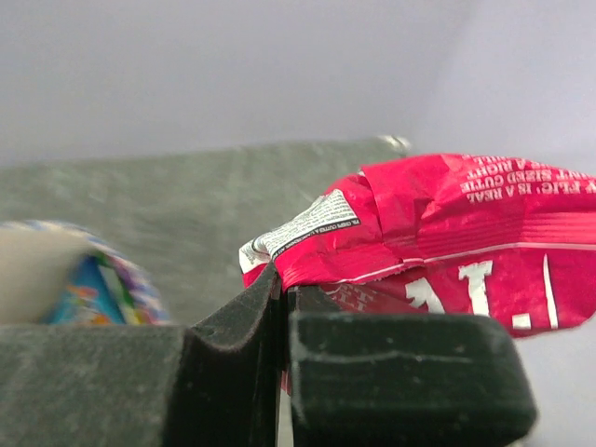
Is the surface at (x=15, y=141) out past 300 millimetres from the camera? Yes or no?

yes

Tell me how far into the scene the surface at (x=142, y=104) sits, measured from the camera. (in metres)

0.631 metres

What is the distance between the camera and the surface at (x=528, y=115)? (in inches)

19.3 inches

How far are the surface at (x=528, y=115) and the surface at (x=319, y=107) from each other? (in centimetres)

35.9 centimetres

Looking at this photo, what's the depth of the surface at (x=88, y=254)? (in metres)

0.445 metres

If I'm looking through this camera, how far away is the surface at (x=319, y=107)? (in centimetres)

71.1 centimetres

